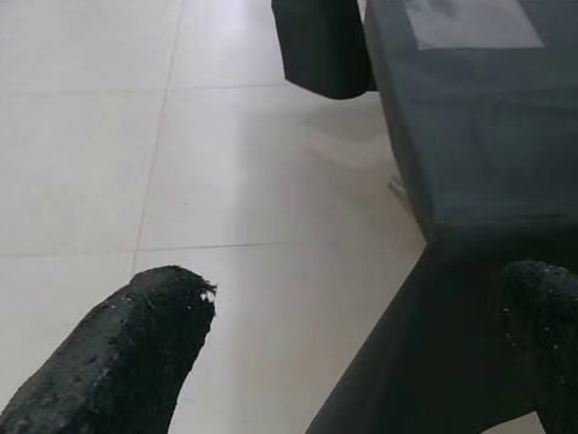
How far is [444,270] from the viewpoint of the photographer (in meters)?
0.159

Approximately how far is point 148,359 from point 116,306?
10 mm

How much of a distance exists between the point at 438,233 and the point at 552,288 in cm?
8.1

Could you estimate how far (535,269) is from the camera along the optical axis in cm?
9.1

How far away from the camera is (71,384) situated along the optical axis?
0.061m

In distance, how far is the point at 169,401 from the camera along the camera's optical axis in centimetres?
8.2

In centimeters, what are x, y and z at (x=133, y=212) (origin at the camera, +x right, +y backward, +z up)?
(-36.1, -115.4, 0.8)

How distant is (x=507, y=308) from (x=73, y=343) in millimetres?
80

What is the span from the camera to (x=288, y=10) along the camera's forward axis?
899mm

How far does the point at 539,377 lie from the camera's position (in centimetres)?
8.1

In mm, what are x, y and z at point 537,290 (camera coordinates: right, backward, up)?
(45, -85, -13)

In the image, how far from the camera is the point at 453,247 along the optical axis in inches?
6.18

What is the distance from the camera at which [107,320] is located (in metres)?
0.073

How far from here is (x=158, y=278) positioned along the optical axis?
0.088 m

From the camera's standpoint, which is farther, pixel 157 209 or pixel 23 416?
pixel 157 209

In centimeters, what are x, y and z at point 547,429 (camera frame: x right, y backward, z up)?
(4.5, -8.0, -3.7)

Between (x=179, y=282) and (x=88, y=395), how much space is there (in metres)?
0.032

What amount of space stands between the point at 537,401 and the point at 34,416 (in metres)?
0.079
